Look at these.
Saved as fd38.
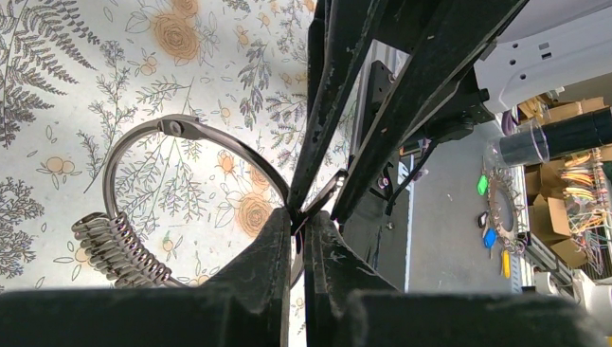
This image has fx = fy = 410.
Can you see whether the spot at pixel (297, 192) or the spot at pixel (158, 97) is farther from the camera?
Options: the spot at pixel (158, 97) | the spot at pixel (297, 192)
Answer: the spot at pixel (158, 97)
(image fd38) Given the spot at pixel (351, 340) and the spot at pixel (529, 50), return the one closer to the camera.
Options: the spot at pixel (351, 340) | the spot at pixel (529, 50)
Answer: the spot at pixel (351, 340)
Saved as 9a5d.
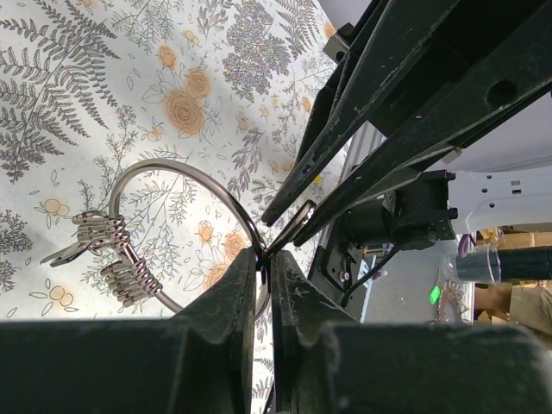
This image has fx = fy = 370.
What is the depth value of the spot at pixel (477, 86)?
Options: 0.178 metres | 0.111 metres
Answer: 0.111 metres
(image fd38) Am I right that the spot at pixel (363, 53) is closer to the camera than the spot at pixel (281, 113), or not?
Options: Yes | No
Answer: Yes
